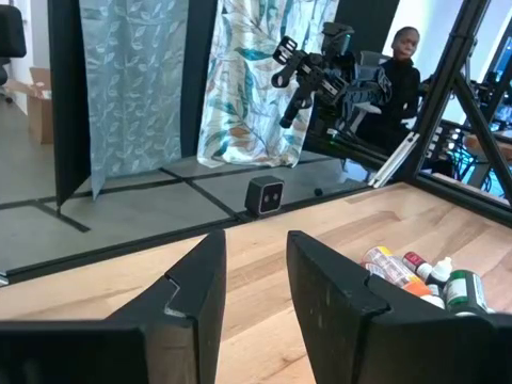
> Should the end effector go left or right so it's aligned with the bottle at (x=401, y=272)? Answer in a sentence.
Aligning the TCP with the bottle at (x=401, y=272) requires a shift to the right.
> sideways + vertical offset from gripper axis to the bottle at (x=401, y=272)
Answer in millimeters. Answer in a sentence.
The in-plane displacement from the gripper axis to the bottle at (x=401, y=272) amounts to 169 mm right and 154 mm down.
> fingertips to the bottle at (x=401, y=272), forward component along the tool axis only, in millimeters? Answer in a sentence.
Ignoring sideways offset, the bottle at (x=401, y=272) is ahead of the fingertips along the tool axis by 217 mm.
